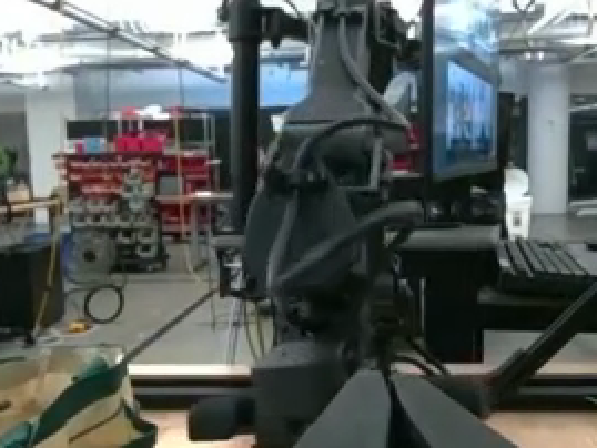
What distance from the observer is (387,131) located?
48.0cm

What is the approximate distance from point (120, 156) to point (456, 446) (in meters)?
4.872

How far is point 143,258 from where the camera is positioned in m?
4.793

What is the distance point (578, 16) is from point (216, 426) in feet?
14.991

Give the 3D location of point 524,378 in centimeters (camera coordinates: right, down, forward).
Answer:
(25.0, 17.0, 77.3)

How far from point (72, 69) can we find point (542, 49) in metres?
3.067

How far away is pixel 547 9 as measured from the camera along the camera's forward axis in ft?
14.635

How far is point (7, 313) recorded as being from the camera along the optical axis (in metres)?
3.817

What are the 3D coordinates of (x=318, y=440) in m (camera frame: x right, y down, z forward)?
(0.002, 0.024, 0.079)

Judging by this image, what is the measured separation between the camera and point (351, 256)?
0.392 m

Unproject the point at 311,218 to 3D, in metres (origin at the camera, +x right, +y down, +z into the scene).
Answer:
(0.008, -0.003, 0.398)

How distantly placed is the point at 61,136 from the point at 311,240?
192.63 inches

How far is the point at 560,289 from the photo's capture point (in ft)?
3.637

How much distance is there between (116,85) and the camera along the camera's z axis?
16.248 ft

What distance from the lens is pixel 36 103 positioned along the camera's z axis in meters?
4.972

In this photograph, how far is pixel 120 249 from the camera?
15.705ft
